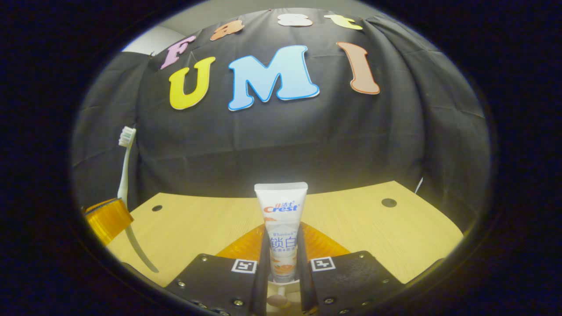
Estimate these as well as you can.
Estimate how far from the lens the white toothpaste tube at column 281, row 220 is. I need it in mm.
110 mm
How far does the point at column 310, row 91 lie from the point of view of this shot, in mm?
460 mm
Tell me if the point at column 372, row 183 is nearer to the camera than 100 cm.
yes
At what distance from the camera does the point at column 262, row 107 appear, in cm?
49.6 cm
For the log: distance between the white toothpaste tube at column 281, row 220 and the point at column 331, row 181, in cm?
46.1 cm
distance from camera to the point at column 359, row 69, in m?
0.404 m
